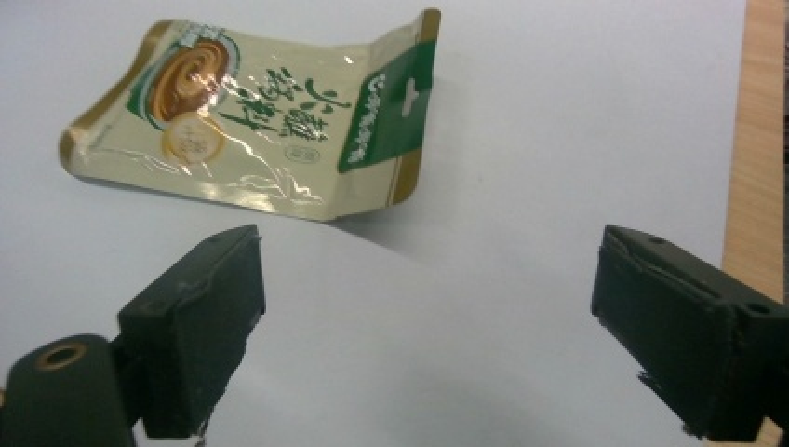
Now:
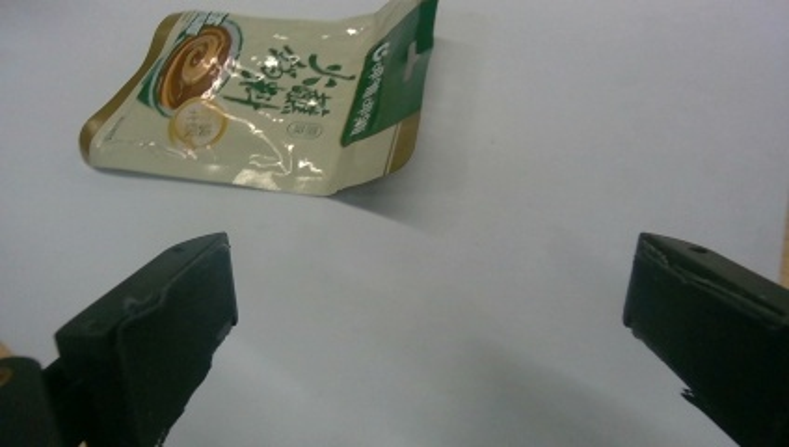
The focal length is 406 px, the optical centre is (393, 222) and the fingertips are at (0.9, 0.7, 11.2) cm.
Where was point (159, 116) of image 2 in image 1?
[151, 128]
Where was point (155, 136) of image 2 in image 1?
[146, 149]
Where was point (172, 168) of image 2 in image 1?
[164, 183]
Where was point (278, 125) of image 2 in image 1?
[275, 147]
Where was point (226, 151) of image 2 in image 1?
[222, 170]
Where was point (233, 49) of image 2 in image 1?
[230, 66]
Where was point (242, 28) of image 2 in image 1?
[239, 46]
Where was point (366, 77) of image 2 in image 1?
[362, 106]
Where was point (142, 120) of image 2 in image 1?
[132, 130]
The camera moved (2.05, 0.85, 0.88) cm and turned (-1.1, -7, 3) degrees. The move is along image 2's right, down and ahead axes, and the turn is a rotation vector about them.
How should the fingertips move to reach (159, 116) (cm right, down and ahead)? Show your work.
Same point in image 1: (151, 128)
Lens distortion: small
With the camera's turn undone = (151, 128) rotated by (1.1, 7, -3) degrees = (209, 137)
Parallax in x = 209 - 159 = 50 px
Pixels from centre = 209 - 393 = -184 px
Depth = (focal length * move right - pixels from centre * move ahead) / parallax = (406 * 2.05 - (-184) * 0.88) / 50 = (832.3 - (-161.92)) / 50 = 994.22 / 50 = 19.9 cm
Right of the camera ≈ -11.6 cm
Down from the camera ≈ -5.3 cm
Offset = (right, down, depth) - fingertips = (-11.6, -5.3, 19.9) - (0.9, 0.7, 11.2) = (-12.5, -6.0, 8.7) cm
If I closed now, would that point be between the fingertips? no
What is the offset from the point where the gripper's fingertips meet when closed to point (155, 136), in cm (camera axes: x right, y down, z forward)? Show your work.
Same point in image 1: (146, 149)
Lens distortion: small
With the camera's turn undone = (146, 149) rotated by (1.1, 7, -3) degrees = (206, 157)
Parallax in x = 206 - 155 = 51 px
Pixels from centre = 206 - 393 = -187 px
Depth = (focal length * move right - pixels from centre * move ahead) / parallax = (406 * 2.05 - (-187) * 0.88) / 51 = (832.3 - (-164.56)) / 51 = 996.86 / 51 = 19.5 cm
Right of the camera ≈ -11.6 cm
Down from the camera ≈ -4.2 cm
Offset = (right, down, depth) - fingertips = (-11.6, -4.2, 19.5) - (0.9, 0.7, 11.2) = (-12.5, -4.9, 8.3) cm
If I closed now, would that point be between the fingertips? no
